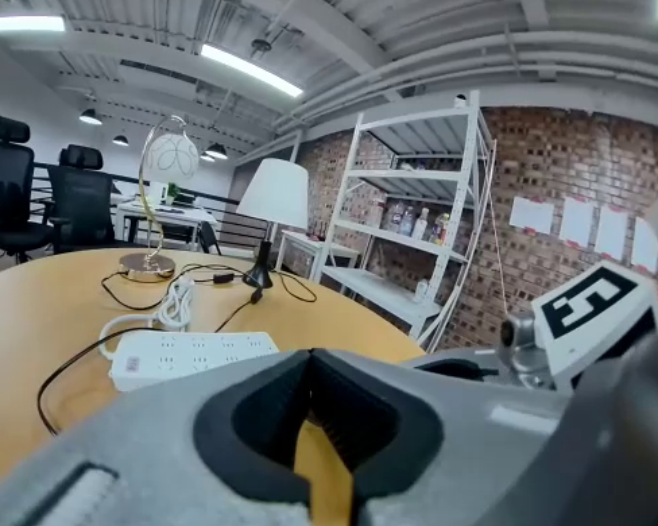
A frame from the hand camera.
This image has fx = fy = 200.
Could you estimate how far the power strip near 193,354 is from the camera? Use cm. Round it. I'd estimate 22 centimetres.
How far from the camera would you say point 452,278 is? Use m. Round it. Roughly 1.53 metres.
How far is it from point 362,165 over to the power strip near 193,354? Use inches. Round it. 102 inches
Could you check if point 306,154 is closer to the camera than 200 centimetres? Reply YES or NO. NO
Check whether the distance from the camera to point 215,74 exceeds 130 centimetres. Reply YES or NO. YES
